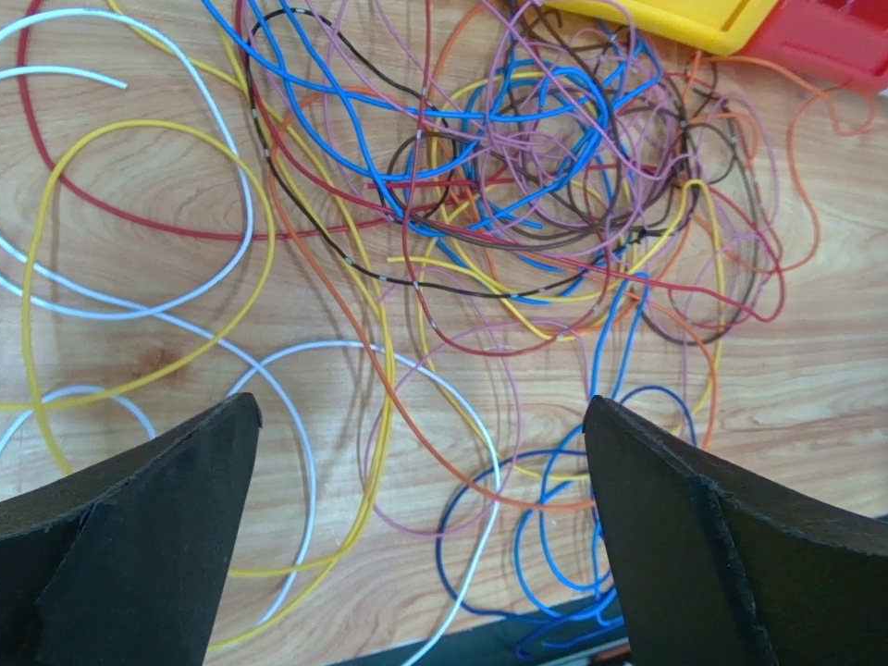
How far sideways must you move the gripper to be aligned with the red bin at (853, 43)? Measure in meters. Answer: right 0.213 m
What forward advance puts the fingertips level with the yellow bin at (705, 30)? Measure in meters. Answer: about 0.187 m
gripper to the yellow bin at (705, 30): go left or go right? Answer: right
